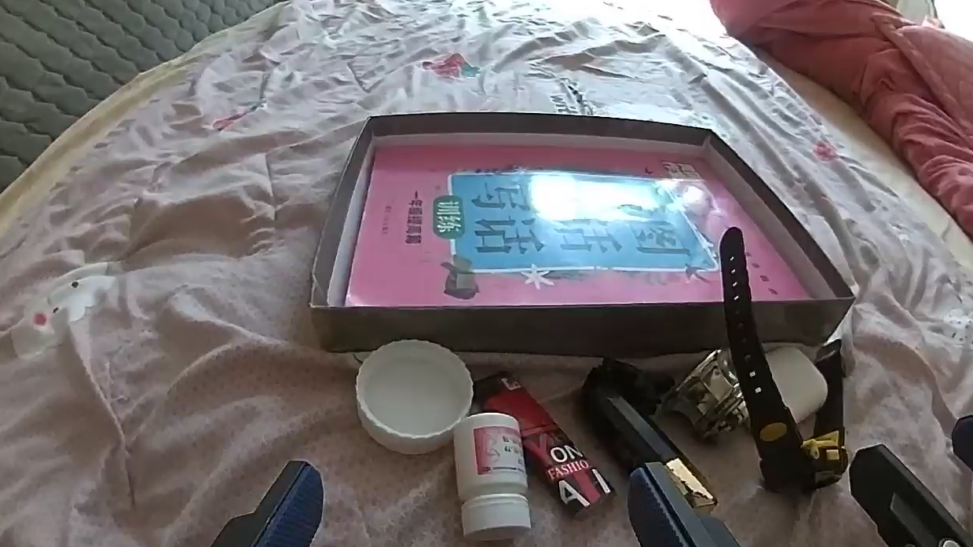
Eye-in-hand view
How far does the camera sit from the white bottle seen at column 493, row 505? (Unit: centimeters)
16.7

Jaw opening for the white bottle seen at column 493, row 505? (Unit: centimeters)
2.5

